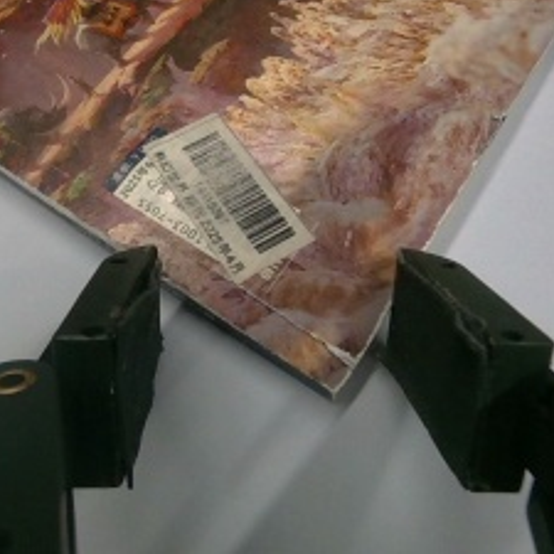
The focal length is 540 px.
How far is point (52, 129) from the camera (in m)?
0.127
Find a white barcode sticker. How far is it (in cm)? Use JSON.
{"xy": [232, 198], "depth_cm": 11.8}
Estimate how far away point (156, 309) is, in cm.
9.1
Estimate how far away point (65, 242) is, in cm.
12.0
